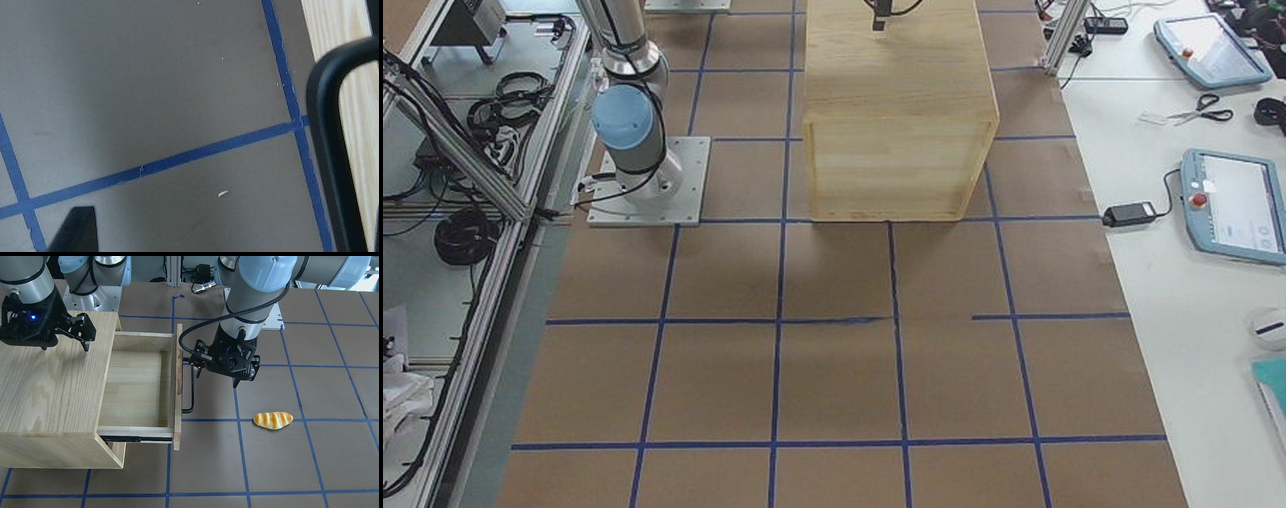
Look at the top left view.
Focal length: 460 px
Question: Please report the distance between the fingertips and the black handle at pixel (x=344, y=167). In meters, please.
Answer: My estimate: 0.041 m.

